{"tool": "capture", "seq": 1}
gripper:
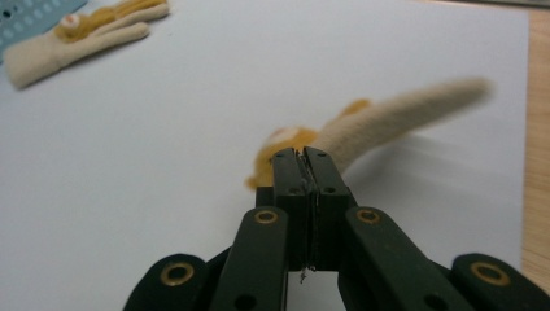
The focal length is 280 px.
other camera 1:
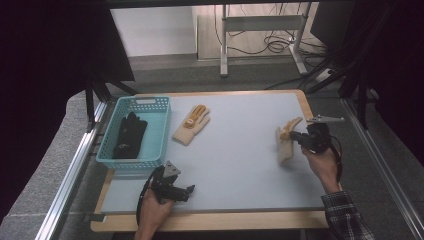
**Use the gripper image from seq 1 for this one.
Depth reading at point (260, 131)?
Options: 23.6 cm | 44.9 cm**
23.6 cm

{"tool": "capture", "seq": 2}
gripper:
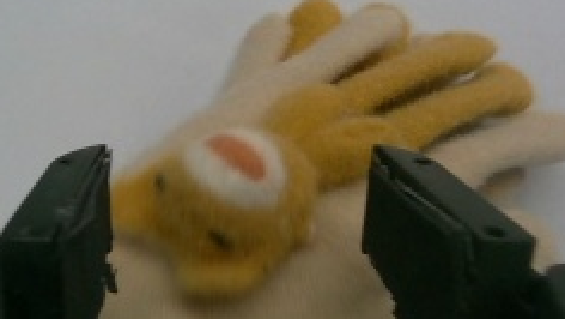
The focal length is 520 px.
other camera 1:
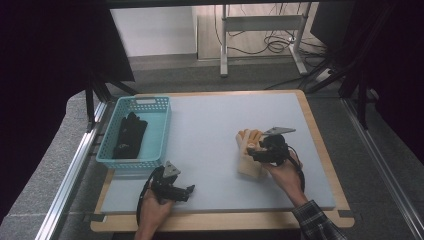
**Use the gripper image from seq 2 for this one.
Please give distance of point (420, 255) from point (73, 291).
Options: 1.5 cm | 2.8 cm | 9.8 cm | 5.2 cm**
5.2 cm

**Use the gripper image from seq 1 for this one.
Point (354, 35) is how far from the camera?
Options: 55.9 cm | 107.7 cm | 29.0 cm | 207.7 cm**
29.0 cm

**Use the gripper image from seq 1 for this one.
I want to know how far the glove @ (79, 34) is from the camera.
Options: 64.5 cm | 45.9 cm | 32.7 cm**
32.7 cm

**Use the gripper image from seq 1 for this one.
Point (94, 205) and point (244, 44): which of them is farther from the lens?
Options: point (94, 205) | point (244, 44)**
point (244, 44)

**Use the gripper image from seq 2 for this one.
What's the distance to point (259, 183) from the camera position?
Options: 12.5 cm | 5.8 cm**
12.5 cm

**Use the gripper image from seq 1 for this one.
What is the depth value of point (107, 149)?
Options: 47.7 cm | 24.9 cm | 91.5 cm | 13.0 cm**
24.9 cm

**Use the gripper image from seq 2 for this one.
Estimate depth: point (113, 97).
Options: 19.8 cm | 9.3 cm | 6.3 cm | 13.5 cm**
19.8 cm

